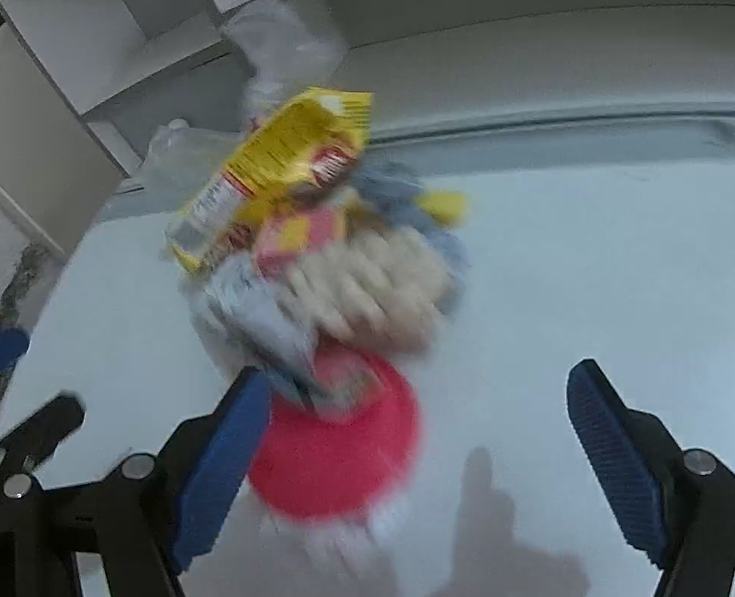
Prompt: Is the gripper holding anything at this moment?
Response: No, the gripper's jaws are open and nothing is held between them.

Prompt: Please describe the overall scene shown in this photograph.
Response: A pile of assorted items, including a yellow package, a beige bumpy object and crumpled plastic, lies on a white surface. A round red object is at the near side of the pile, and pale panels or shelving can be seen behind it. Parts of a black gripper with blue pads appear along the lower edges.

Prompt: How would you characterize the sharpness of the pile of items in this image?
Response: Blurry, with soft detail.

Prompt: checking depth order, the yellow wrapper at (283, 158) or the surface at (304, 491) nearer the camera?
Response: The surface at (304, 491).

